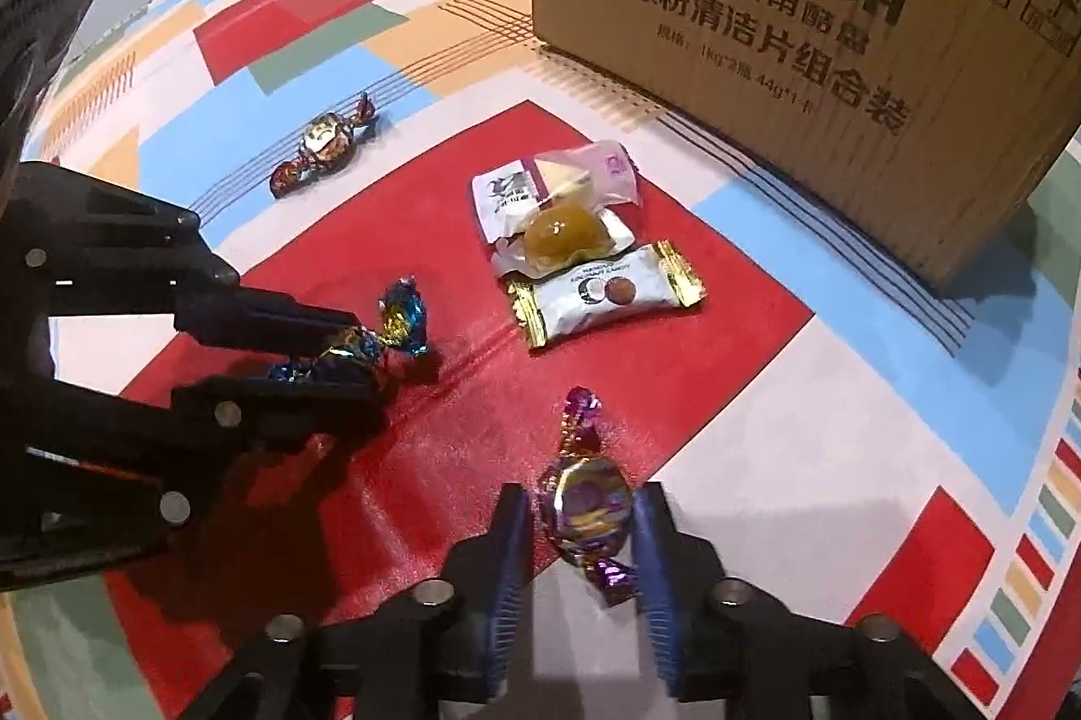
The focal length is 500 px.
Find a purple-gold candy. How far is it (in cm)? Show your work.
Pixel: (584, 497)
Endpoints: (539, 515), (627, 485)
Size in pixels = sqrt((627 - 539)^2 + (515 - 485)^2) = 93 px
True size: about 2.3 cm
Distance = focal length * true size / size in pixels = 500 * 2.3 / 93 = 12.4 cm
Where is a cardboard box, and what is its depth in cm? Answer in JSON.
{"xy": [905, 27], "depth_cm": 10.0}
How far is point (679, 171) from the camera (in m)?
0.188
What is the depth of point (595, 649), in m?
0.115
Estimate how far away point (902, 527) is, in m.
0.125
